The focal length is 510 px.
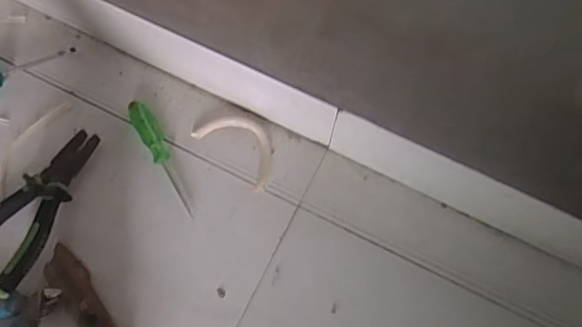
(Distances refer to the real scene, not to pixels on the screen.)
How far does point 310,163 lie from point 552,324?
11.57 inches

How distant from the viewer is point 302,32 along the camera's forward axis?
1.272 ft

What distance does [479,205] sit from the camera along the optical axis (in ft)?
1.68

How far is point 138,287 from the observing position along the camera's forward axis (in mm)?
508

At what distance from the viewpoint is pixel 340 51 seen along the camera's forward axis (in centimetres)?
38.8

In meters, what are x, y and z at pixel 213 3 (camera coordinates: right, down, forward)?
(-0.062, -0.127, 0.407)

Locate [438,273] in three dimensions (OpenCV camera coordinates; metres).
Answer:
(0.151, 0.113, 0.525)

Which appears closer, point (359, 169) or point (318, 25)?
point (318, 25)

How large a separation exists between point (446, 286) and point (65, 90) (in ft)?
1.53

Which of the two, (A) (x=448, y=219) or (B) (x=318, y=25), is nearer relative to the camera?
(B) (x=318, y=25)

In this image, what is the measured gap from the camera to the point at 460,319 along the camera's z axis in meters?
0.52

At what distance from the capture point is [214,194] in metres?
0.54

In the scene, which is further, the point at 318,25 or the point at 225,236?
the point at 225,236

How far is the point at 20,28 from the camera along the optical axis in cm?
60.6

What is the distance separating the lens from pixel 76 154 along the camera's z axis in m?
0.54

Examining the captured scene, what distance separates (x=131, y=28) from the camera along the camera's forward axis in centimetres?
53.3

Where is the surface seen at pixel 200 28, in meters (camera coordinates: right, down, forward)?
(-0.081, -0.121, 0.461)

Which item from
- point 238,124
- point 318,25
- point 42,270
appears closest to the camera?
point 318,25

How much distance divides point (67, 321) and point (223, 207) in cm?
18.0

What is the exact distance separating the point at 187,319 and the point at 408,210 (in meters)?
0.25

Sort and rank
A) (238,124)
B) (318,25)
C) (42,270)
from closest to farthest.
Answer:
(318,25)
(42,270)
(238,124)

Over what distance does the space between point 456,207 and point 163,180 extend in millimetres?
309

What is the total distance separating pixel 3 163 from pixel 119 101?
136 mm
